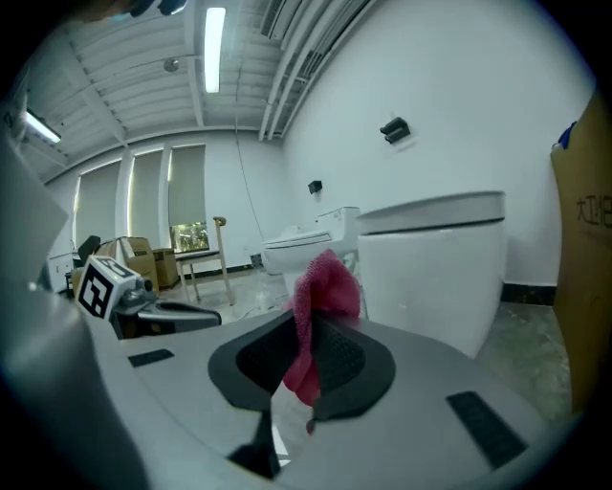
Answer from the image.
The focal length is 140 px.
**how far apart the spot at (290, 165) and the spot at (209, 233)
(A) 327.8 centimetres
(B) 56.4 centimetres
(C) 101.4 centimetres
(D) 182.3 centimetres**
D

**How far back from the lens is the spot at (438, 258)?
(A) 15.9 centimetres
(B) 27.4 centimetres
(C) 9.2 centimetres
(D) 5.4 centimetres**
A

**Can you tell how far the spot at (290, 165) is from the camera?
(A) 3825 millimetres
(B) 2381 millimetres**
B

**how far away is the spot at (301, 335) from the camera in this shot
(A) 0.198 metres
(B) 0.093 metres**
B

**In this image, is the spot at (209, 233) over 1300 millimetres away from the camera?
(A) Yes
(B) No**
A

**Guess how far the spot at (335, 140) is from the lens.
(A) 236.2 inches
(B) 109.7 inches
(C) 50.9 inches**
C

